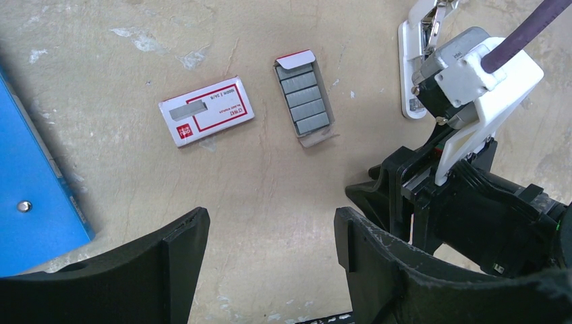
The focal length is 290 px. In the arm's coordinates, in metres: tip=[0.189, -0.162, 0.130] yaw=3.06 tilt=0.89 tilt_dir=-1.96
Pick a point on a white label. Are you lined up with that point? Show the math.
White label: at (206, 111)
Going straight down, the gripper lands at: (234, 192)
Error right in the picture ≈ -0.026 m
Error up in the picture ≈ 0.069 m
Picture right, in the arm's axes = (cos(yaw), sin(yaw)) = (cos(3.06), sin(3.06)) = (-0.997, 0.082)
Picture up, in the arm's axes = (-sin(yaw), cos(yaw)) = (-0.082, -0.997)
Move = error right × picture right + error up × picture up = -0.026 × (-0.997, 0.082) + 0.069 × (-0.082, -0.997) = (0.020, -0.071) m
Goal = tip + move = (0.189, -0.162) + (0.020, -0.071) = (0.209, -0.233) m
Distance to move = √(0.020² + (-0.071)²) = 0.074 m
Lined up (within 0.02 m)? 0.074 ≥ 0.02, so no
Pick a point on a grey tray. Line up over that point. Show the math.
Grey tray: at (319, 103)
Going straight down, the gripper lands at: (234, 192)
Error right in the picture ≈ 0.078 m
Error up in the picture ≈ 0.085 m
Picture right, in the arm's axes = (cos(yaw), sin(yaw)) = (cos(3.06), sin(3.06)) = (-0.997, 0.082)
Picture up, in the arm's axes = (-sin(yaw), cos(yaw)) = (-0.082, -0.997)
Move = error right × picture right + error up × picture up = 0.078 × (-0.997, 0.082) + 0.085 × (-0.082, -0.997) = (-0.085, -0.078) m
Goal = tip + move = (0.189, -0.162) + (-0.085, -0.078) = (0.104, -0.240) m
Distance to move = √((-0.085)² + (-0.078)²) = 0.115 m
Lined up to begin with (within 0.02 m)? 0.115 ≥ 0.02, so no
